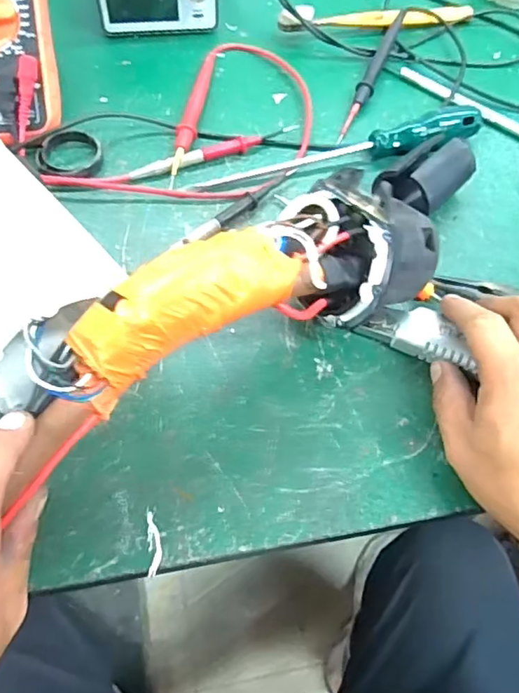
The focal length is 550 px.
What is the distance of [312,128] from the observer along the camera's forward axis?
43.1 centimetres

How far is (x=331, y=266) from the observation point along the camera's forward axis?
279 millimetres

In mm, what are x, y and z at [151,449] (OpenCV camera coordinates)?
(-58, 56, 301)

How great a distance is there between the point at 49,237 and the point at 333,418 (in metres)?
0.189

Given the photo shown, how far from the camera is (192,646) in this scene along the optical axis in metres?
0.956

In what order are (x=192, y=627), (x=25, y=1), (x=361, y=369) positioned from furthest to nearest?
1. (x=192, y=627)
2. (x=25, y=1)
3. (x=361, y=369)

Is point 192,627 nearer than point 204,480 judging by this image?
No

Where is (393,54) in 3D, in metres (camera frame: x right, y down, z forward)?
(0.117, -0.254, 0.479)

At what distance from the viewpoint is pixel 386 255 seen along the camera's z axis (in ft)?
0.919

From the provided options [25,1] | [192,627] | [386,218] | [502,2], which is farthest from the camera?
[192,627]

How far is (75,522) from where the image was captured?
0.280 m

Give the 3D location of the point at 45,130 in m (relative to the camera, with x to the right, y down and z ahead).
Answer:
(-0.152, -0.154, 0.392)

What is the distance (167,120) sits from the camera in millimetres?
432

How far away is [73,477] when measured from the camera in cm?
29.1

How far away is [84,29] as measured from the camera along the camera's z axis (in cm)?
48.8

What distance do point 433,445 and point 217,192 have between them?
224mm

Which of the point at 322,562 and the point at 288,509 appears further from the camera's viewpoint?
the point at 322,562

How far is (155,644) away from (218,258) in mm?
905

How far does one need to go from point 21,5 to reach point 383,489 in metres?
0.390

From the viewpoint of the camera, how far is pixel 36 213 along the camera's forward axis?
315 mm

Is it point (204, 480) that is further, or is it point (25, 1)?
point (25, 1)

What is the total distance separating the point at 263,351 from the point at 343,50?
30.1 centimetres

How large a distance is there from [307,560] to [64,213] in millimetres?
877
